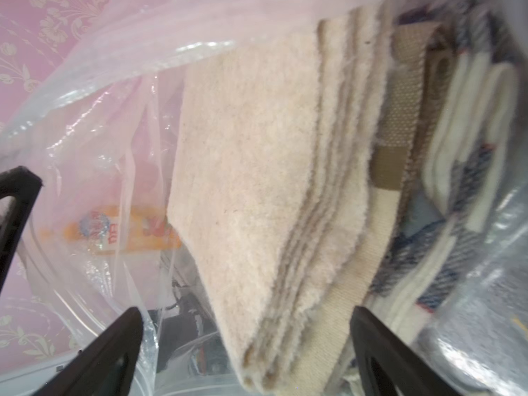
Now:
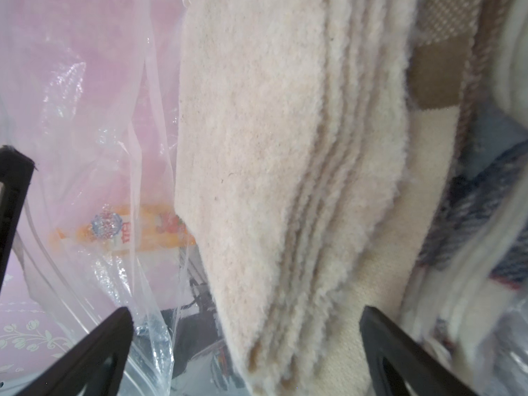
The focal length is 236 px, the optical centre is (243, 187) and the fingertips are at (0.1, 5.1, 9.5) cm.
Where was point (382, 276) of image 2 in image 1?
[343, 300]
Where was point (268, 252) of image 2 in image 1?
[264, 279]
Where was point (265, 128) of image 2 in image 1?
[266, 180]
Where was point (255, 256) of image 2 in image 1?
[253, 280]
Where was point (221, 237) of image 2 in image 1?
[221, 257]
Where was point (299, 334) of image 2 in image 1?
[282, 340]
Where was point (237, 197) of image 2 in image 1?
[239, 228]
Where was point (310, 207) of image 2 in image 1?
[297, 248]
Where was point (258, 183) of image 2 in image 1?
[258, 223]
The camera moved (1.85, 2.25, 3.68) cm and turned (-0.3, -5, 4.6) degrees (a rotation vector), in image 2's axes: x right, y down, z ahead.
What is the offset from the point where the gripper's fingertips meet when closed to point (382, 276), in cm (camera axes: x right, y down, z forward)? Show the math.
Match in image 1: (343, 300)
Lens distortion: small, but non-square pixels can throw off triangulation
Estimated depth ≈ 10.6 cm
Right of the camera ≈ 6.2 cm
Down from the camera ≈ 3.7 cm
From the fingertips = (right, down, depth) − fingertips = (6.2, 3.7, 10.6) − (0.1, 5.1, 9.5) = (6.1, -1.4, 1.1) cm
Between the fingers? no
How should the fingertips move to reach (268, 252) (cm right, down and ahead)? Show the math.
Match in image 1: (264, 279)
Lens distortion: small
With the camera's turn undone = (264, 279) rotated by (0.3, 5, -4.6) degrees = (292, 276)
Parallax in x = 292 − 268 = 24 px
Pixels from centre = 292 − 243 = 49 px
Depth = (focal length × move right − pixels from centre × move ahead) / parallax = (236 × 1.85 − 49 × 3.68) / 24 = (436.6 − 180.32) / 24 = 256.28 / 24 = 10.7 cm
Right of the camera ≈ 1.1 cm
Down from the camera ≈ 2.8 cm
From the fingertips = (right, down, depth) − fingertips = (1.1, 2.8, 10.7) − (0.1, 5.1, 9.5) = (1.0, -2.3, 1.2) cm
Between the fingers? no
